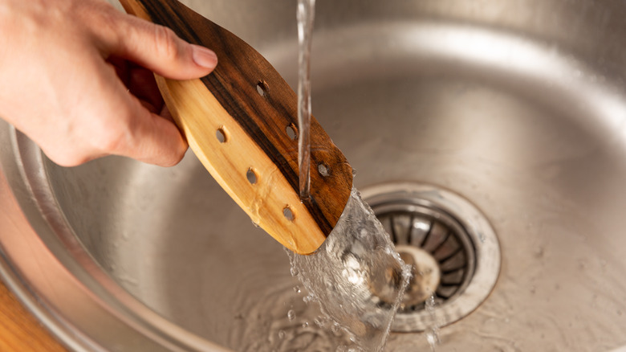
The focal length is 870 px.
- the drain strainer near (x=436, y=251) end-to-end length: 105mm.
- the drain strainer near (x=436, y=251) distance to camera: 640mm.
